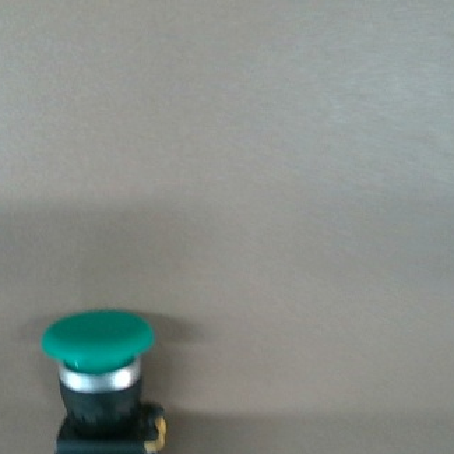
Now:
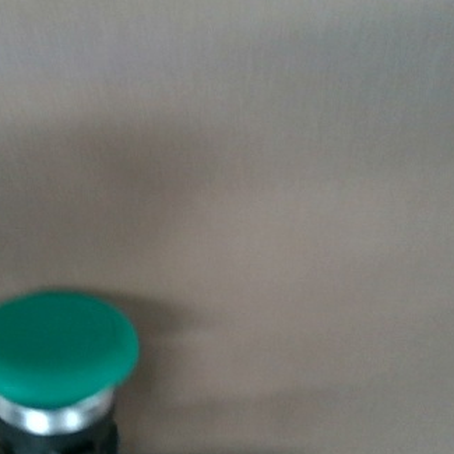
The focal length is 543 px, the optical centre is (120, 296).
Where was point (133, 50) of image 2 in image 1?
out of view
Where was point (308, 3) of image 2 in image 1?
out of view
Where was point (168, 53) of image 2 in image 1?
out of view
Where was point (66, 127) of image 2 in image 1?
out of view
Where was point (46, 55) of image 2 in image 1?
out of view
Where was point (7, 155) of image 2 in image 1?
out of view
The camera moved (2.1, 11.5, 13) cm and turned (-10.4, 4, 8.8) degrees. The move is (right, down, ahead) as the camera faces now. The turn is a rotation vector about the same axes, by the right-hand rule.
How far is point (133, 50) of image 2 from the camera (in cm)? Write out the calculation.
In image 1: out of view, so can't triangulate
Depth ≈ 11.2 cm
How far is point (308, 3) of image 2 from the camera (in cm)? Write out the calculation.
In image 1: out of view, so can't triangulate
Depth ≈ 10.7 cm
